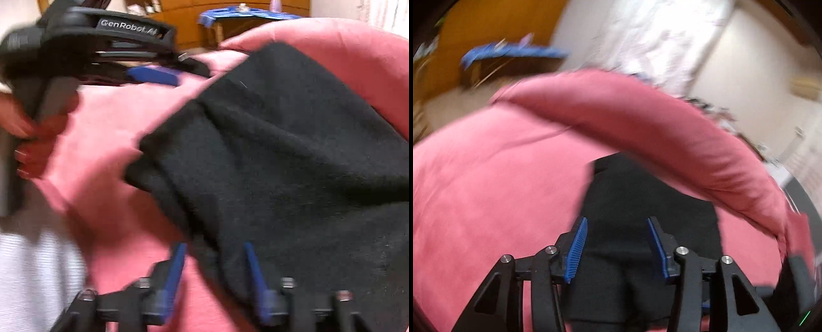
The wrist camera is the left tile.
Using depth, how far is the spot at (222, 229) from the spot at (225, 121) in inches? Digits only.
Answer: 3.2
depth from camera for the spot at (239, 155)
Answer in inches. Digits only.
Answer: 5.5
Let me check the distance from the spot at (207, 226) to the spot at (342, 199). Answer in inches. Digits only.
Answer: 3.9
